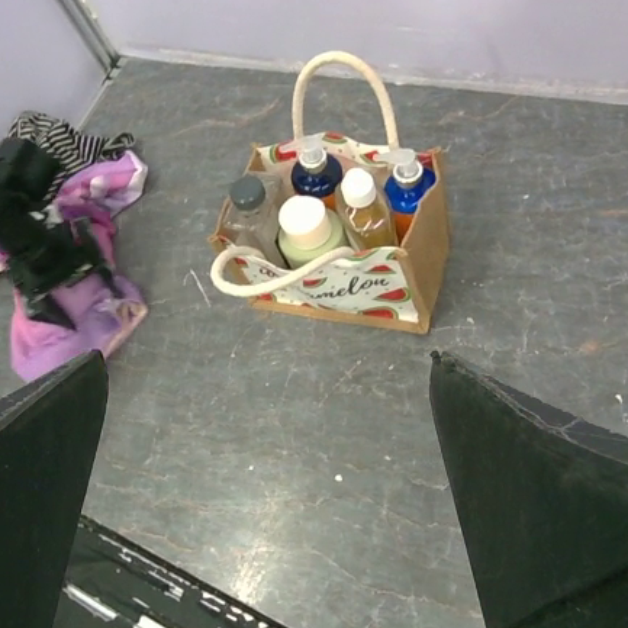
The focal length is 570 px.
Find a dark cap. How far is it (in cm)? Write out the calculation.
Location: (248, 195)
Endpoints: (232, 201), (263, 185)
Size in pixels = sqrt((263 - 232)^2 + (201 - 185)^2) = 35 px
Real size ≈ 3.5 cm
Distance = focal length * real size / size in pixels = 570 * 3.5 / 35 = 57.0 cm
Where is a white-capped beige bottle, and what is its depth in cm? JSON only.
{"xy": [309, 228], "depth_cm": 55.2}
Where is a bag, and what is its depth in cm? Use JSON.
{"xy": [386, 286], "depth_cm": 59.2}
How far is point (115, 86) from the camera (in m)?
1.00
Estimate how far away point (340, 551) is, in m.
0.56
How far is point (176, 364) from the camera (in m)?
0.71
